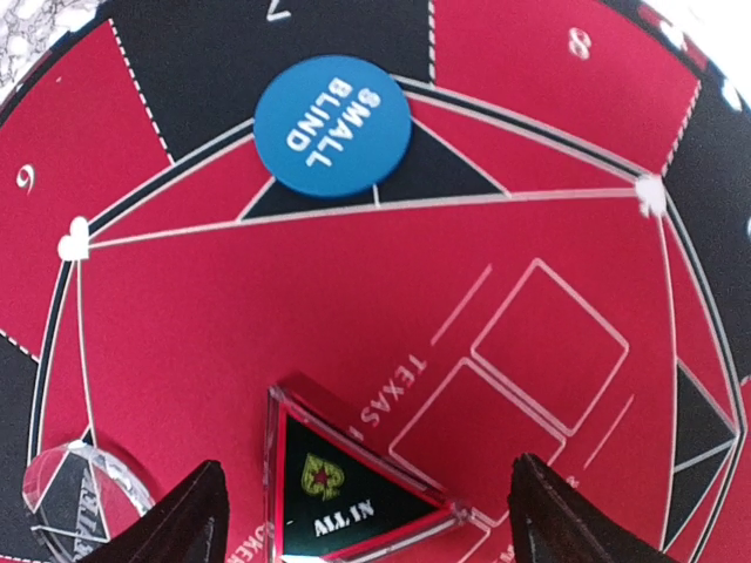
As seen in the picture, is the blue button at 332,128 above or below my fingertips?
Above.
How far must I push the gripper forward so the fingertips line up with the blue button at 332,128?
62 millimeters.
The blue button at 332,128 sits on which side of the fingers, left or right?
Left.
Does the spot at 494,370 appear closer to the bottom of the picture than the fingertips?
No.
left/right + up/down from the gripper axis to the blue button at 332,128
Left by 11 millimeters, up by 77 millimeters.
